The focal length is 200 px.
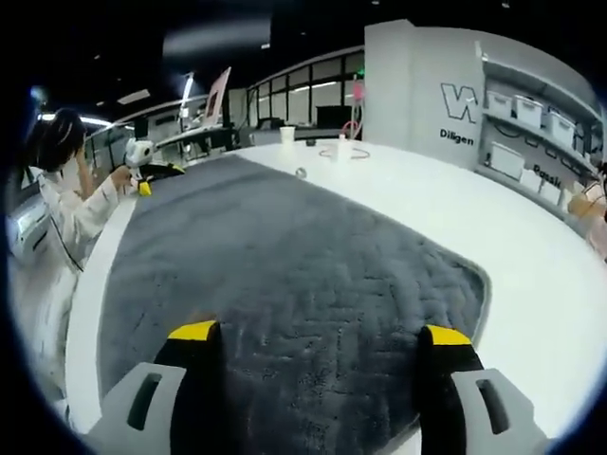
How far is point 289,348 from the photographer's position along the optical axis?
0.331 feet

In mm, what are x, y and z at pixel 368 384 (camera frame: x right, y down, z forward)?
(29, 77, 80)

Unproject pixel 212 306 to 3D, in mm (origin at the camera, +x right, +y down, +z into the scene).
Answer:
(-70, 50, 122)

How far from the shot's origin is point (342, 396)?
0.07m

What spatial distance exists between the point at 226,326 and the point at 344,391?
80 mm

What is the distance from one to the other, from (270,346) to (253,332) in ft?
0.05

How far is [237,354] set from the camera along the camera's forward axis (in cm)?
9.5

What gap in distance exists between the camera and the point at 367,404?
0.07 m

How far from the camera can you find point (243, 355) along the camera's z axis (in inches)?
3.71

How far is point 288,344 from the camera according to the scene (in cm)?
10.3

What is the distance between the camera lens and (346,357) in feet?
0.31

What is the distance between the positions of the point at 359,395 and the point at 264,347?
0.195 ft

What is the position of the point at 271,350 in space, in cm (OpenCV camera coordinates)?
(-2.3, 6.5, 9.9)

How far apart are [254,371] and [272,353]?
0.01 meters

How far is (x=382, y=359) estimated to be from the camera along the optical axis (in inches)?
3.61

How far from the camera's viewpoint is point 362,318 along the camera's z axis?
0.12 m

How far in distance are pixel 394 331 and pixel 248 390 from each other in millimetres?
90

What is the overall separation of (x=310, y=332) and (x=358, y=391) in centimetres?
4.6
